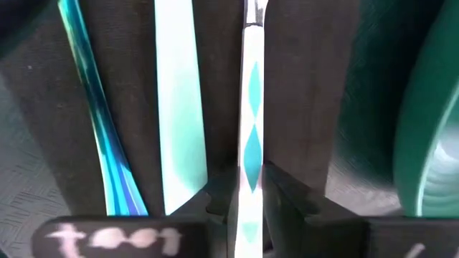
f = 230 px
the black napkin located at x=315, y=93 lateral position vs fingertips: Right 3.1 centimeters.
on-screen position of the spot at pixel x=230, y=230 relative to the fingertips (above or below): Below.
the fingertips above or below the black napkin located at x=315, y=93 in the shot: Below.
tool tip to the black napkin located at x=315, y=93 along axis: 1.6 centimeters.
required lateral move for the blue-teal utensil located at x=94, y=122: Left.
